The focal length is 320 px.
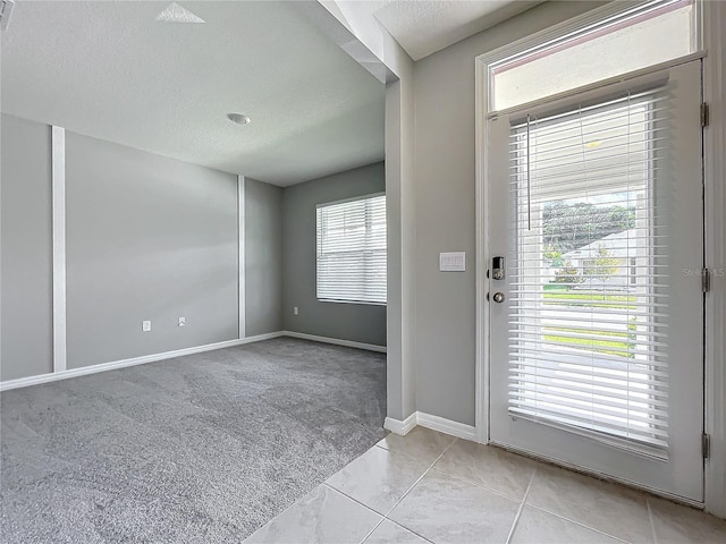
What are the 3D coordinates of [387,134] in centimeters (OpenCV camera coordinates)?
(16, -92, 210)

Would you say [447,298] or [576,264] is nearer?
[576,264]

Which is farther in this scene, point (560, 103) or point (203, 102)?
point (203, 102)

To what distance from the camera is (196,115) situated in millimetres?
2949

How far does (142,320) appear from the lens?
3.83 metres

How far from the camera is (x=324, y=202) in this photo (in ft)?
16.0

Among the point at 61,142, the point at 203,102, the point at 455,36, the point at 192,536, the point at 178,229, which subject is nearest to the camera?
the point at 192,536

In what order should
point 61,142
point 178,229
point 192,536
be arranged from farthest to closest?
point 178,229, point 61,142, point 192,536

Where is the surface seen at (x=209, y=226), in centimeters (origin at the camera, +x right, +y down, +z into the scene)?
(-219, -65, 449)

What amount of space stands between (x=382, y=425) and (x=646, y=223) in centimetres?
187

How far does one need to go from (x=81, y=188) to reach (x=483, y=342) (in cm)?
423

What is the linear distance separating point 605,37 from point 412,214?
1.32 m

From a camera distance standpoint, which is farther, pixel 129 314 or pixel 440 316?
pixel 129 314

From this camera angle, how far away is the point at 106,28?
193 cm

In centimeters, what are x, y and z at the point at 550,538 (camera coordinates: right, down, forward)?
(72, 103, 121)

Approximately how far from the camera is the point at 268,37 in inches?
78.6

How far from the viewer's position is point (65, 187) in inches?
128

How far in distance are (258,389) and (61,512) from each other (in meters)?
1.55

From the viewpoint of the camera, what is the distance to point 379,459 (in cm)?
175

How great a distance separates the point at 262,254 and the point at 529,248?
4.29 meters

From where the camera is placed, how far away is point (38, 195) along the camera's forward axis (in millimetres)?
3107

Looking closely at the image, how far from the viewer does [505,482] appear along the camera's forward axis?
1552 millimetres

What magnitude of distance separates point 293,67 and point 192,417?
2652 mm
